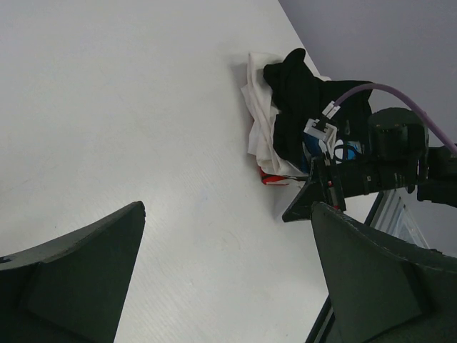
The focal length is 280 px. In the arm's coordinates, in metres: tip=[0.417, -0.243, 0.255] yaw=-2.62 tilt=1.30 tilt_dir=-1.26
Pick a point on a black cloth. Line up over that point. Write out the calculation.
Black cloth: pixel (302, 96)
Where the gripper would land: (109, 244)
Gap right in the picture ≈ 0.269 m
Gap up in the picture ≈ 0.267 m
Picture right, in the arm's axes = (cos(yaw), sin(yaw)) = (cos(-2.62), sin(-2.62)) = (-0.867, -0.498)
Picture up, in the arm's axes = (-sin(yaw), cos(yaw)) = (0.498, -0.867)
Move = gap right × picture right + gap up × picture up = 0.269 × (-0.867, -0.498) + 0.267 × (0.498, -0.867) = (-0.100, -0.365) m
Target = tip + move = (0.417, -0.243) + (-0.100, -0.365) = (0.317, -0.608) m
Length of the move = √((-0.100)² + (-0.365)²) = 0.378 m
Lined up to begin with (within 0.02 m)? 0.378 ≥ 0.02, so no
